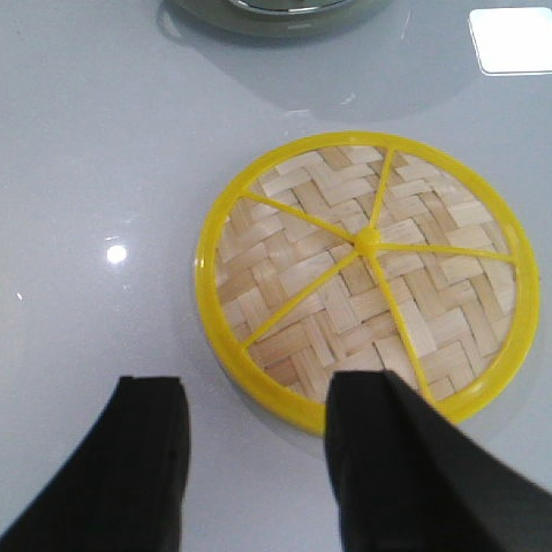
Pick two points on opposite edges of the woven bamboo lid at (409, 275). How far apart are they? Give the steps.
True size ≈ 21.9 cm
Edges: (197, 294), (535, 265)
Size in the image = √((535 − 197)² + (294 − 265)²) = 339 px
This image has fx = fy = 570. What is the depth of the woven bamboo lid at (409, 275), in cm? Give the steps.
Distance = focal length × true size / size in the image = 570 × 21.9 / 339 = 36.8 cm
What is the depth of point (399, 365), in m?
0.331
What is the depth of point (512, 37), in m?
0.495
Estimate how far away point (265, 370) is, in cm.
34.0
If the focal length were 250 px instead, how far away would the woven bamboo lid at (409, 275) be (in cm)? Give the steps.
Distance = focal length × true size / size in the image = 250 × 21.9 / 339 = 16.2 cm
